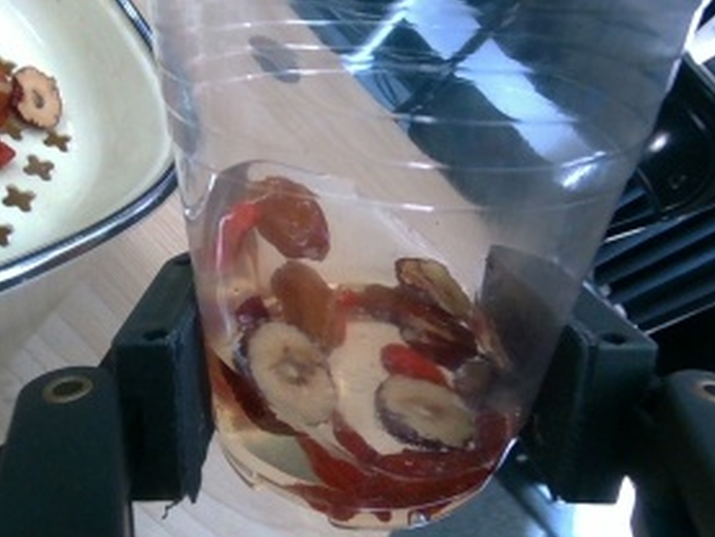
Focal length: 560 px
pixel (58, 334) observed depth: 213 millimeters
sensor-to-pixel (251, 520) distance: 229 millimeters
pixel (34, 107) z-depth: 130 millimeters
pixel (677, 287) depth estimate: 2184 millimeters
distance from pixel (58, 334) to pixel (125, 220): 137 millimeters
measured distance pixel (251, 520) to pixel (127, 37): 188 millimeters
